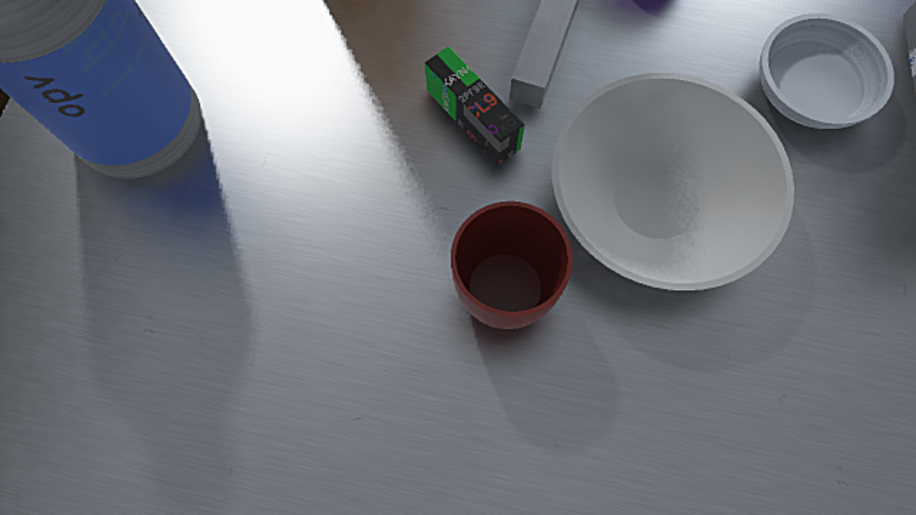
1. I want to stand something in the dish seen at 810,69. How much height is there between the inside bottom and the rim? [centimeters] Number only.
1.5
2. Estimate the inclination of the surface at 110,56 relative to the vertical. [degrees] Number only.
0
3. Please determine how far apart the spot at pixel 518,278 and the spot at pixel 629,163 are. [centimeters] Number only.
8.5
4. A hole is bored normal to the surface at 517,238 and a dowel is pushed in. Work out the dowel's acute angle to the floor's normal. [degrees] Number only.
78
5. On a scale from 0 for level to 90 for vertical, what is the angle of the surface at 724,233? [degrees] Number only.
39
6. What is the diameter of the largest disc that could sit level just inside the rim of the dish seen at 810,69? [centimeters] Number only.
6.1
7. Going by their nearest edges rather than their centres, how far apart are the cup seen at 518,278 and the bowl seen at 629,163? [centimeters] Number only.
0.9
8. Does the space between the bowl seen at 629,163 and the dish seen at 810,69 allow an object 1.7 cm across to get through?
Yes
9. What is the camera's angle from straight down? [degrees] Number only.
19
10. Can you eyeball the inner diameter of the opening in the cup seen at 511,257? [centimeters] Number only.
4.7
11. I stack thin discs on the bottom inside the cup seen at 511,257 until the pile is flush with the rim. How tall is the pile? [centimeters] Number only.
4.5
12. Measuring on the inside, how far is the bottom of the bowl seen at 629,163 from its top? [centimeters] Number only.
2.7
